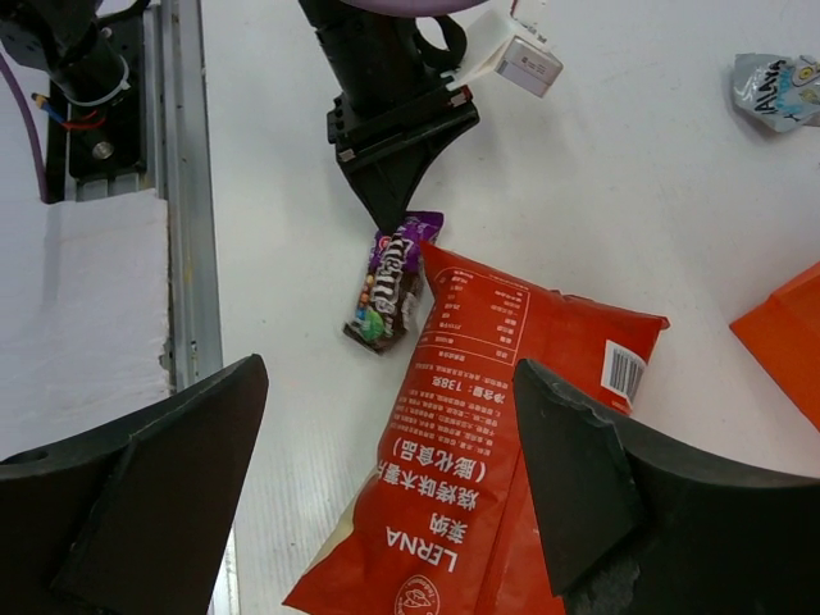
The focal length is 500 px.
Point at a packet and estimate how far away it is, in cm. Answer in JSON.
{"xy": [391, 288], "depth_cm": 38.6}
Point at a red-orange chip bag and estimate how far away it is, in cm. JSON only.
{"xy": [433, 538], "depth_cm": 27.2}
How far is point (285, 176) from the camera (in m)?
0.455
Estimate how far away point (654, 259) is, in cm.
40.9
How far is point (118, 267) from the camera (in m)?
0.434
